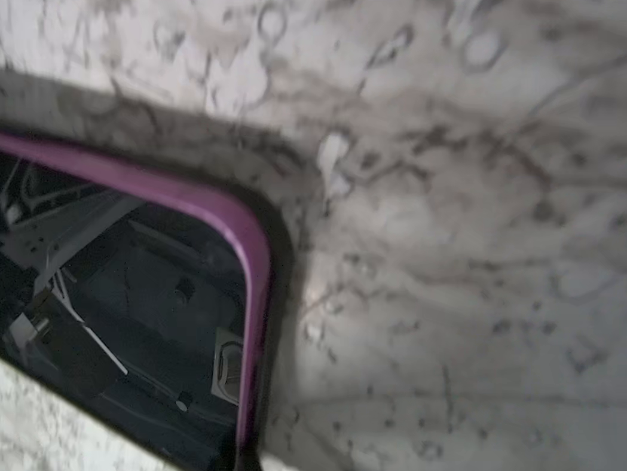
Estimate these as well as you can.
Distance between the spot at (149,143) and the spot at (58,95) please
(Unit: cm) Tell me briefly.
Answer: Just about 2.8 cm.
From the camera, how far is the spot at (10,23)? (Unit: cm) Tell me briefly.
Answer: 8.6 cm.
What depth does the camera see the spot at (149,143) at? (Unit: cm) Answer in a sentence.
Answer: The depth is 8.4 cm.
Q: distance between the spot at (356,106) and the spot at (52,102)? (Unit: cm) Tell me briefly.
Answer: Roughly 7.3 cm in a straight line.
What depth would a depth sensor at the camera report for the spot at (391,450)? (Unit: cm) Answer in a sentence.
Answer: The camera is 8.8 cm from the spot at (391,450).
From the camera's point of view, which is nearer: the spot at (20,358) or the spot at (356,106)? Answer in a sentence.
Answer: That would be the spot at (356,106).
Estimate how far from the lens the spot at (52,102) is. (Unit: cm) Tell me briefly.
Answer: Estimated at 8.9 cm.
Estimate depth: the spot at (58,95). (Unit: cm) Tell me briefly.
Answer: Depth: 8.8 cm.
